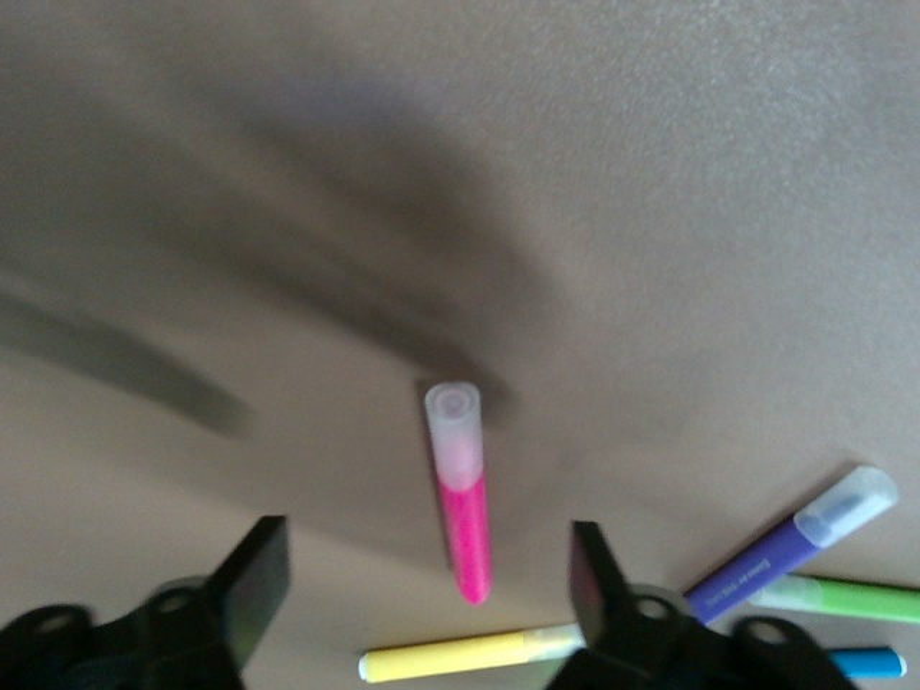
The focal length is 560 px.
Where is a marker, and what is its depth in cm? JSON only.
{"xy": [864, 495], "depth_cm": 19.9}
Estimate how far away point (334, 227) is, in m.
0.123
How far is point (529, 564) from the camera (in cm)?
24.3
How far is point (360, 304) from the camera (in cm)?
13.9
